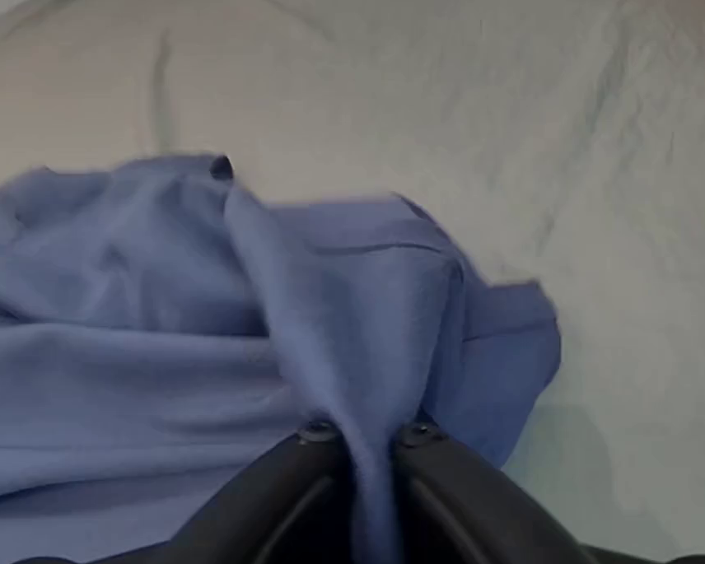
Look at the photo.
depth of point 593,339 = 6.8 in
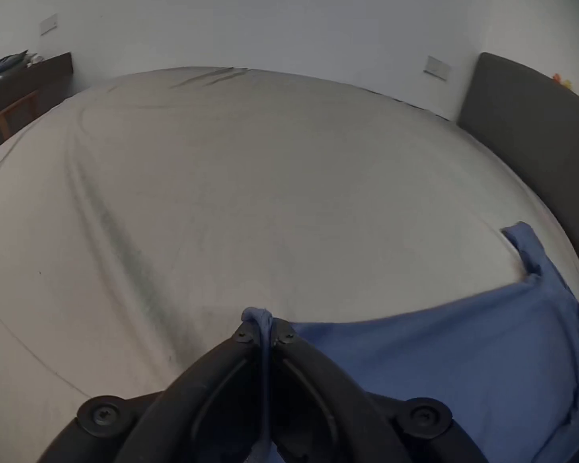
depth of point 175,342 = 5.1 in
